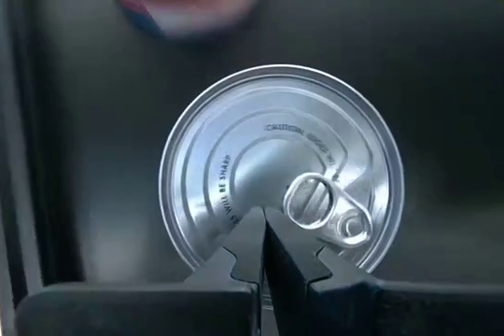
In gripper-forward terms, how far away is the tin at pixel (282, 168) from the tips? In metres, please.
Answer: 0.011 metres
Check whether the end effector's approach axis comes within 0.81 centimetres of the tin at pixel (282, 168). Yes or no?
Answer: no
